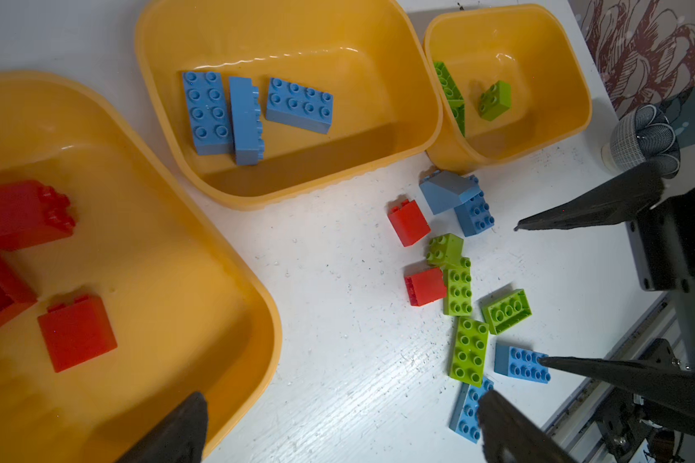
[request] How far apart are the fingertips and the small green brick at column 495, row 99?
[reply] 0.395 m
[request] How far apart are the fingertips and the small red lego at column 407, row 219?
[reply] 0.236 m
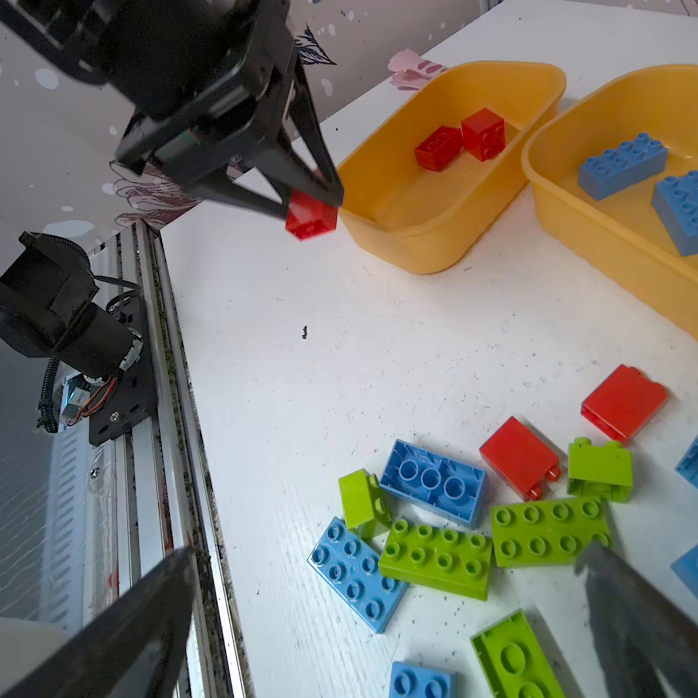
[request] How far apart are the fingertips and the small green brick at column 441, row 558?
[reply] 0.150 m
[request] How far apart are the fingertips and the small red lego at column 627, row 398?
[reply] 0.212 m
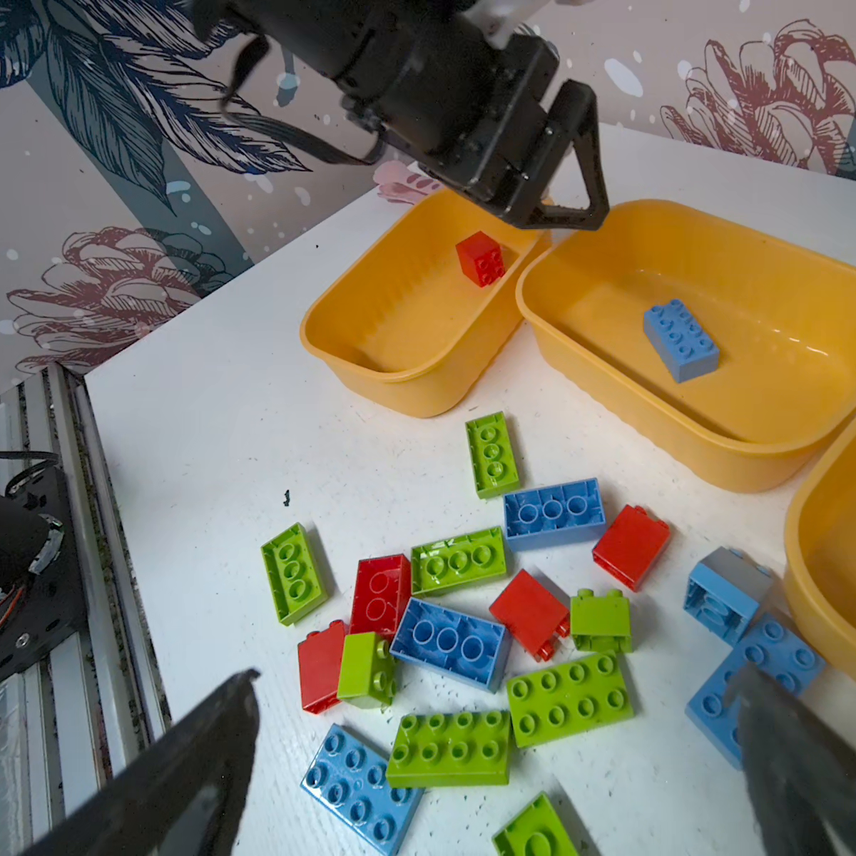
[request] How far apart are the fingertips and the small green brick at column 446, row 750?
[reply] 0.195 m
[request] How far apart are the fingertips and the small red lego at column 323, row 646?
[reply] 0.249 m
